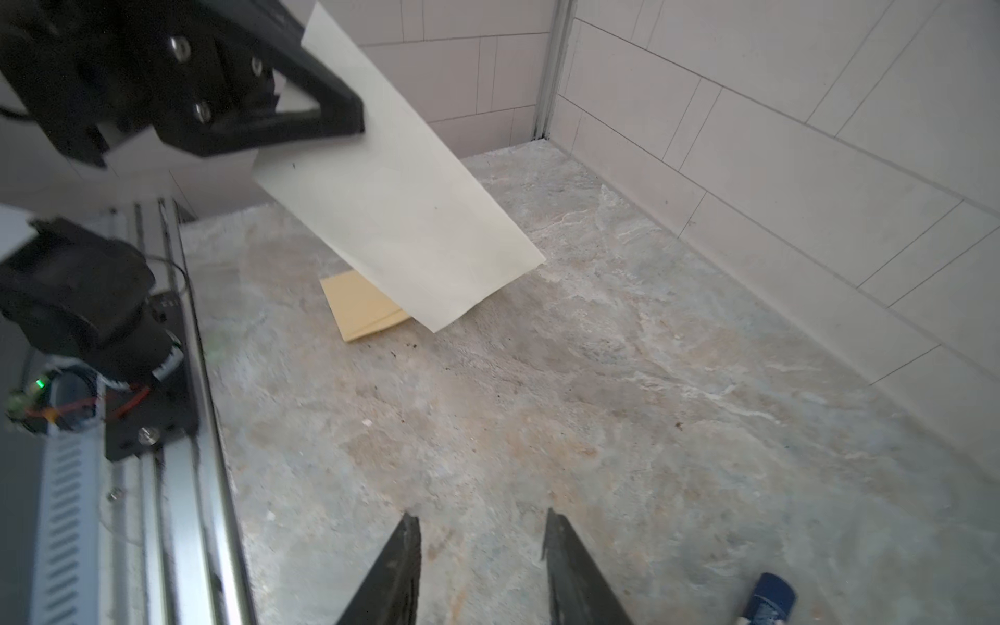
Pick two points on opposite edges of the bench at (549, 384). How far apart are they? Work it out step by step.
Actual size ~ 81.3 cm
Opposite edges: (211, 384), (869, 384)
Apparent size = 869 - 211 = 658 px
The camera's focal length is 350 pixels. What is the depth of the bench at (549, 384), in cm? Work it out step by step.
Distance from the camera = focal length * actual size / apparent size = 350 * 81.3 / 658 = 43.2 cm
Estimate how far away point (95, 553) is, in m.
0.287
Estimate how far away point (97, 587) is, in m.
0.275
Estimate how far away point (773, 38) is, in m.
0.453
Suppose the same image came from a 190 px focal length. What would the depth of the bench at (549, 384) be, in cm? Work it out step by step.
Distance from the camera = focal length * actual size / apparent size = 190 * 81.3 / 658 = 23.5 cm
